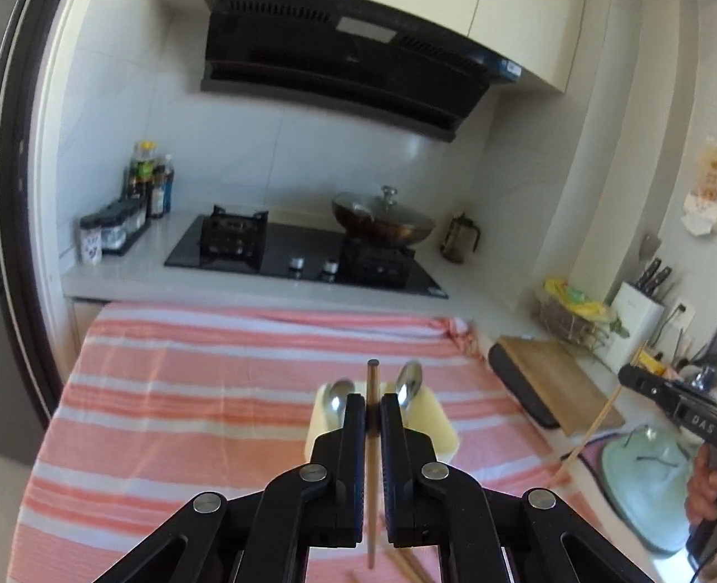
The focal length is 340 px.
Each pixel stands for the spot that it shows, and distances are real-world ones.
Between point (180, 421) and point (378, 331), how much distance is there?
1.570 feet

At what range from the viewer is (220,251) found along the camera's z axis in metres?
0.86

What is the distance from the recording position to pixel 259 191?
117.4 cm

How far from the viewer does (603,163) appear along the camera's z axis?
2.769ft

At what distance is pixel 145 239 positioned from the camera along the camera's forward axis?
32.70 inches

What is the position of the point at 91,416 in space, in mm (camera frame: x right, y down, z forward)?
(-407, 178, 376)

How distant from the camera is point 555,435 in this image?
540 mm

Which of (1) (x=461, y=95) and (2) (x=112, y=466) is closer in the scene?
(2) (x=112, y=466)

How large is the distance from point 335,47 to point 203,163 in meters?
0.59

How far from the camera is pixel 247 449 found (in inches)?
16.88

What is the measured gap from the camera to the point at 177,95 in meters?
0.93

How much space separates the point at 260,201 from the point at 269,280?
0.53 metres

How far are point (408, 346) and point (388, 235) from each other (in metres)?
0.32

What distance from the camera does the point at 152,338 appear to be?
56.9 cm

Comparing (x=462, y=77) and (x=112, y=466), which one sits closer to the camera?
(x=112, y=466)

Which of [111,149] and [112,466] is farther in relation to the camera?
[111,149]

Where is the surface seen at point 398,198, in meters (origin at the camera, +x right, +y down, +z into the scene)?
(0.155, -0.364, 1.304)

